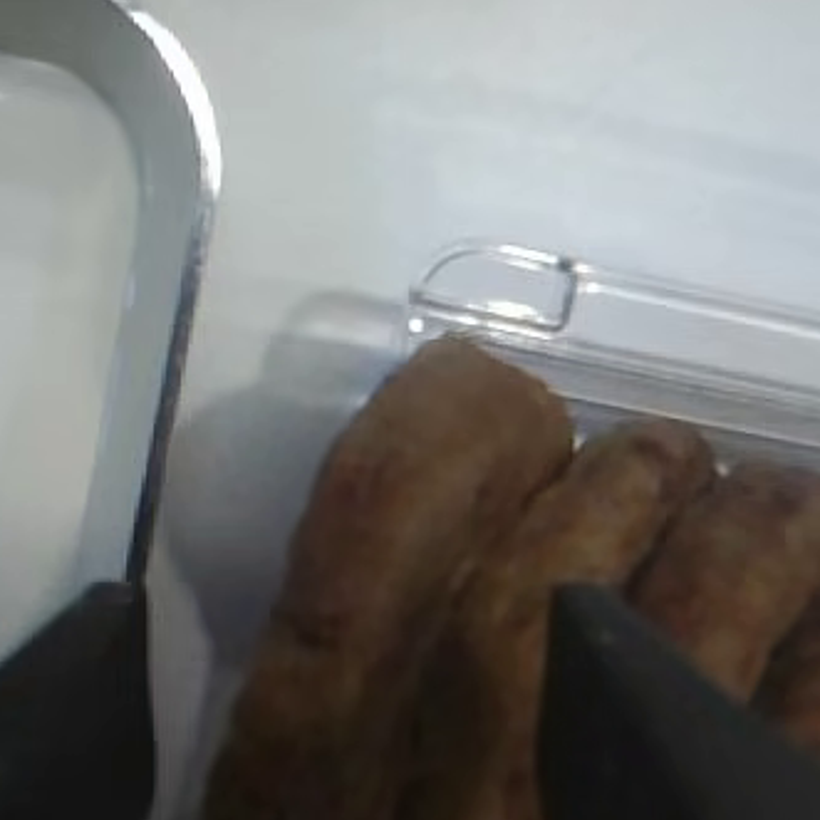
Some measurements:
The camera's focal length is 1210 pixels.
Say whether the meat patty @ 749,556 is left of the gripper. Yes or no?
no
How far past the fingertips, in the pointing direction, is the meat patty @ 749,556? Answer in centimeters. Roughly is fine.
approximately 3 cm
